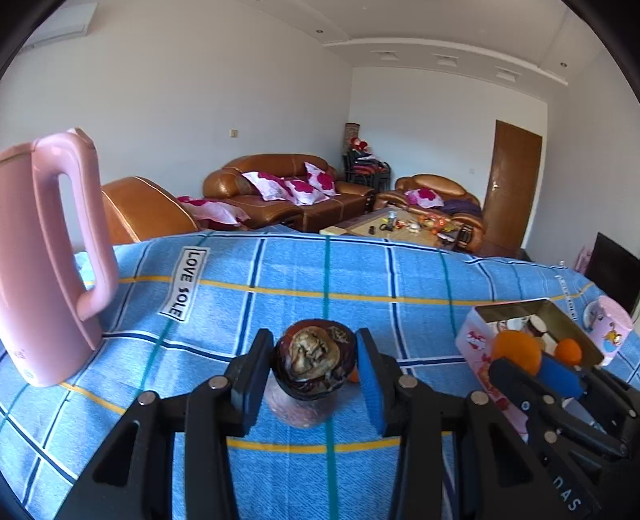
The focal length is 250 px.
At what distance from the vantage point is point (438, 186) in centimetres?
329.5

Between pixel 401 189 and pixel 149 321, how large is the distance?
376.2 cm

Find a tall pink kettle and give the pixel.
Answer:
[46,255]

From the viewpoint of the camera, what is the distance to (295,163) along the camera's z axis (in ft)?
9.26

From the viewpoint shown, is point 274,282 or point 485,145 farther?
point 485,145

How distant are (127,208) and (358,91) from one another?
14.507ft

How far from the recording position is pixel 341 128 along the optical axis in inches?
153.13

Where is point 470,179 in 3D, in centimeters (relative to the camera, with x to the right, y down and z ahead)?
(246.8, -134.0, 334.4)

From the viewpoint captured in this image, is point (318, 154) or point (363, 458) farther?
point (318, 154)

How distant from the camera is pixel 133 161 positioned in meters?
1.47

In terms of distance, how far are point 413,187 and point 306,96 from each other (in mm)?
2063

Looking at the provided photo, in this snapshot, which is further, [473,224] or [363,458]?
[473,224]

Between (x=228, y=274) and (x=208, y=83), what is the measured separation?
98.04 inches

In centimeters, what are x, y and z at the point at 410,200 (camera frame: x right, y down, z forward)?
(123.5, -82.0, 313.9)

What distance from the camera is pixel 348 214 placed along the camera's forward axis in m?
2.81

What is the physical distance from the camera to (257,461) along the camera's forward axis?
11.4 cm

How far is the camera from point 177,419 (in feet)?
0.19

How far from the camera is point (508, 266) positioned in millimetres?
314
